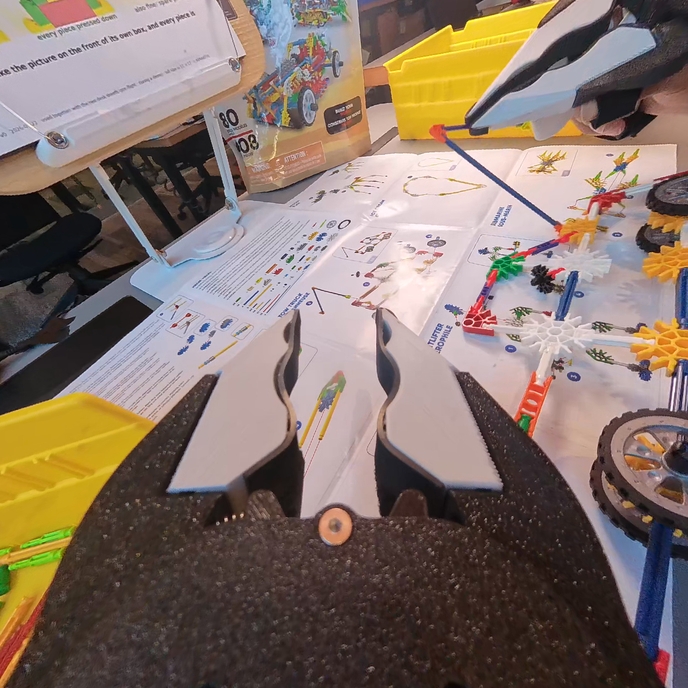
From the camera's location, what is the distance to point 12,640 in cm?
15.3

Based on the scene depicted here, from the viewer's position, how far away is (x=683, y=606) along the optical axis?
114 millimetres

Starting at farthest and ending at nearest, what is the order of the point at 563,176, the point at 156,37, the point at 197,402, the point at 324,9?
the point at 324,9 → the point at 563,176 → the point at 156,37 → the point at 197,402

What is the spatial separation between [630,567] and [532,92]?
0.924 ft

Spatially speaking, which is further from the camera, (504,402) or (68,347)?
(68,347)

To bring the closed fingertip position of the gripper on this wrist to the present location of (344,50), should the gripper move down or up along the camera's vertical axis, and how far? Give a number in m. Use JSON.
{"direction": "up", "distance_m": 0.396}

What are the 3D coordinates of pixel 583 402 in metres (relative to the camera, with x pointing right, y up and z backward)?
(0.141, -0.034, -0.169)

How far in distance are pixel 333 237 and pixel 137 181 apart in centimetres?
179.1

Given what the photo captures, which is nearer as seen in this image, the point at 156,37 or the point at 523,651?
the point at 523,651

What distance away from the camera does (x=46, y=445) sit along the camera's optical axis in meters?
0.136

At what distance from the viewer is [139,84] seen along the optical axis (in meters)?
0.262

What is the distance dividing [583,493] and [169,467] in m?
0.182

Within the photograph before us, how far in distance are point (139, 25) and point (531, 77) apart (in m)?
0.337

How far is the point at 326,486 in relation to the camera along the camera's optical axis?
0.173 meters

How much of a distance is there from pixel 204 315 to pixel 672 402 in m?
0.354

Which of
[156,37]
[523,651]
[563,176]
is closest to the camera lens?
[523,651]

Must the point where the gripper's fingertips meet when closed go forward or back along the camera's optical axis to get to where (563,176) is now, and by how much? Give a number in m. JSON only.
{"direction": "forward", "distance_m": 0.165}

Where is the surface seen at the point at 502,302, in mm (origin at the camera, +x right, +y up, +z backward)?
(126, 33, -230)

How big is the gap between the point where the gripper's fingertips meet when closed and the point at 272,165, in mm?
434

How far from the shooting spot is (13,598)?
17.1 cm

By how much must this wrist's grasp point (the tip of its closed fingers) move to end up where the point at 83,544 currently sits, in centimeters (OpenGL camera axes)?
(-4.8, -5.1, 10.0)

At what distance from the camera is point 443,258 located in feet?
0.917

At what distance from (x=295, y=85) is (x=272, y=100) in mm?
39

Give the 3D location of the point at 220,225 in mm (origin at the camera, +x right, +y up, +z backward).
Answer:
(-190, 184, -447)

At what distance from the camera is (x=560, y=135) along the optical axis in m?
0.377

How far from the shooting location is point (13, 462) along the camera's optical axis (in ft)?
0.455

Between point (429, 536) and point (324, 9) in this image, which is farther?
point (324, 9)
